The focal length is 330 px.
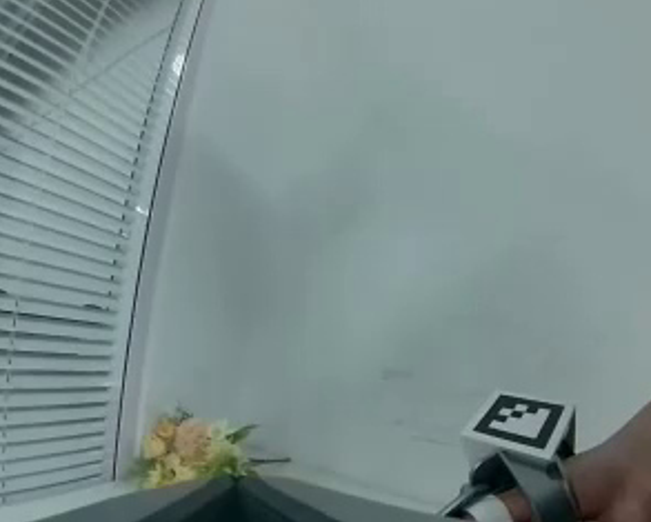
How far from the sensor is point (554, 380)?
0.477m

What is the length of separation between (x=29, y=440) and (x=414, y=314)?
0.604 metres

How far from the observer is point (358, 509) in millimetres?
72

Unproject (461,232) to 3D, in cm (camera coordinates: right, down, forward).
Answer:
(23.1, -5.1, 57.9)

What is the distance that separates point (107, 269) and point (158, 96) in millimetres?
305

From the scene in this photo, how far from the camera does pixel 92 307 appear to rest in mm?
378

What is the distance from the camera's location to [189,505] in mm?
67

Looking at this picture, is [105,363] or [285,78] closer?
[105,363]

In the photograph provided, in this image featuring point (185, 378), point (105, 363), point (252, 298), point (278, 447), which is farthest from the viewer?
point (252, 298)

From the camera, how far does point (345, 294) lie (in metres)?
0.623

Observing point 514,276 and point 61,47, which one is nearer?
point 61,47

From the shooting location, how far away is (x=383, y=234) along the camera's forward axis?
624 mm

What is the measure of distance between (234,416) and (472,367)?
46.7 centimetres

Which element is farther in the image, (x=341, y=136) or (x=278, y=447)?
(x=341, y=136)

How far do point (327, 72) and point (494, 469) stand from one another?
80.6 centimetres

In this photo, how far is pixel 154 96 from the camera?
48.8 cm

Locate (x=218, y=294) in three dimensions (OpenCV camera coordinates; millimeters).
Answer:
(-200, 61, 606)

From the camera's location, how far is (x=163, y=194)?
473mm

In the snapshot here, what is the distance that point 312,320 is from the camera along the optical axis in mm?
634

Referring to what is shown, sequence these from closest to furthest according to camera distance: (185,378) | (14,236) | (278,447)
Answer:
(14,236)
(185,378)
(278,447)

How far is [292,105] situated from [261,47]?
17.5 centimetres

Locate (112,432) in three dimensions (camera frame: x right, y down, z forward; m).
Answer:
(-0.303, 0.247, 0.379)

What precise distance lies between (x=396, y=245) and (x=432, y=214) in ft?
0.270
